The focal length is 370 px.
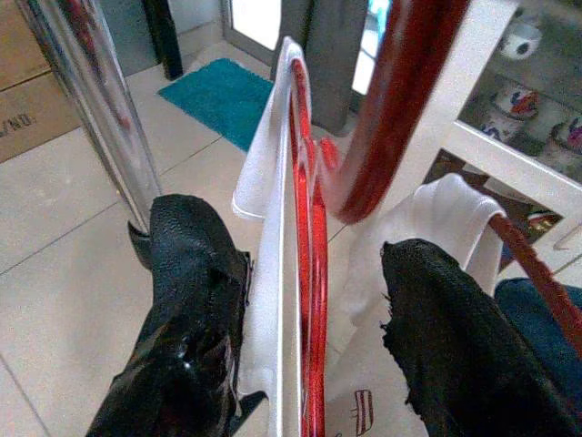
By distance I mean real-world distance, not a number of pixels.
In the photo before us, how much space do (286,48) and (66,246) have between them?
1.016 metres

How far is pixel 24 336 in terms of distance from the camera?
85.7cm

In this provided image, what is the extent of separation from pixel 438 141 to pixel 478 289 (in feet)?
2.241

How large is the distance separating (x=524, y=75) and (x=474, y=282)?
691 mm

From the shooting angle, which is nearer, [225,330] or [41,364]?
[225,330]

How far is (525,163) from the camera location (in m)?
0.626

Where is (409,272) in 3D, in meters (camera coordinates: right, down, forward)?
(0.027, 0.014, 0.085)

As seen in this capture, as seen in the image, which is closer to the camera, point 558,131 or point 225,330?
point 225,330

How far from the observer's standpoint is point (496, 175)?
2.190 ft

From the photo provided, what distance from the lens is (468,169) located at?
720mm

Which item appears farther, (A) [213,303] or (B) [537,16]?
(B) [537,16]

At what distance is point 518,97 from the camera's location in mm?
692

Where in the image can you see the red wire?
(309, 209)

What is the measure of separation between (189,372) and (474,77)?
65.6cm

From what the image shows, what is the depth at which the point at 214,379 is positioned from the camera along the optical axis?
64mm

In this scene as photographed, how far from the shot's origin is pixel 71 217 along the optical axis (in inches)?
40.53

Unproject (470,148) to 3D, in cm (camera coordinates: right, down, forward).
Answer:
(32.5, -11.8, 67.0)

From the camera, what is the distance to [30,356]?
83.4 cm
